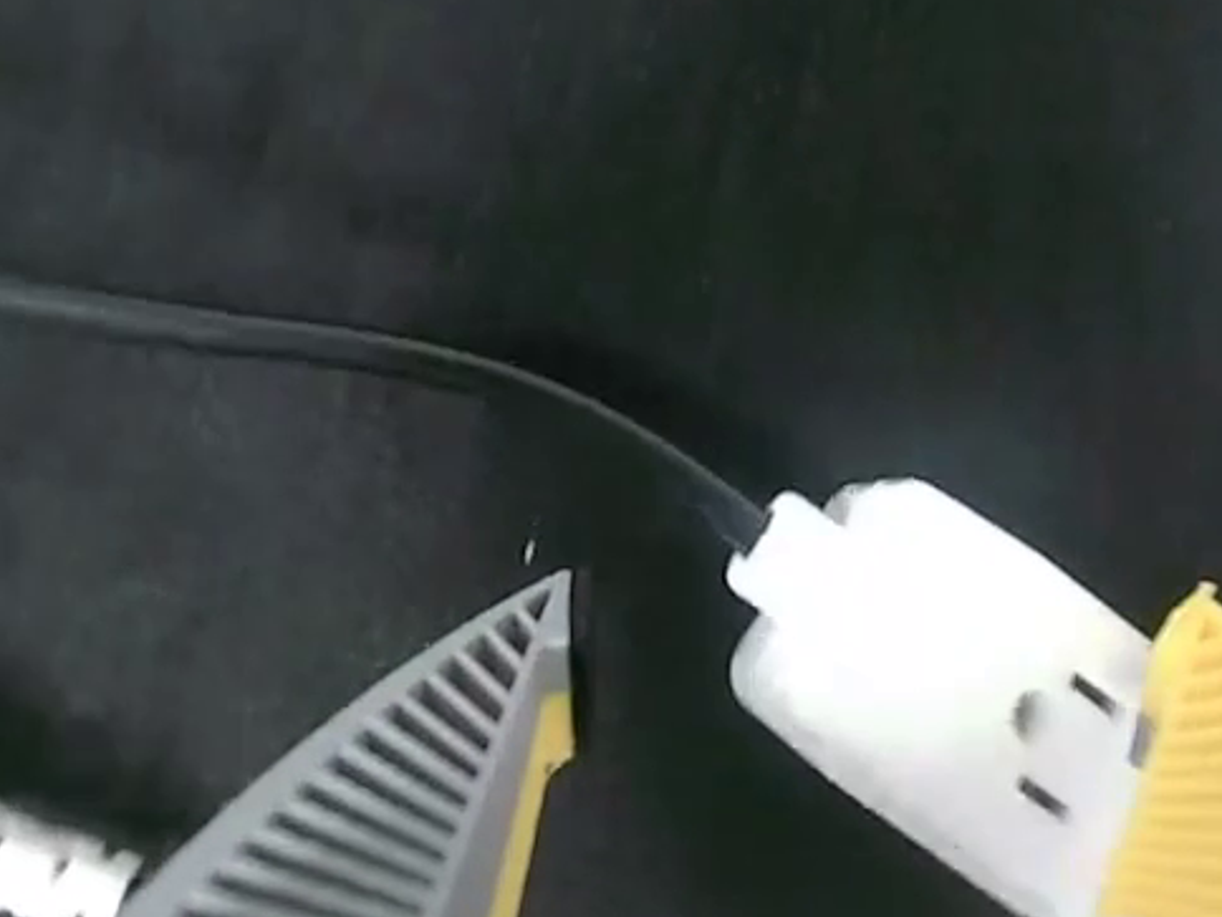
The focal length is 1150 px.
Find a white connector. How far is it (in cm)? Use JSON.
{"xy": [943, 673], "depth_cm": 11.2}
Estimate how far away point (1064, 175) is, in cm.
12.1
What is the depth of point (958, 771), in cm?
11.3
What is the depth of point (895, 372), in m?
0.12
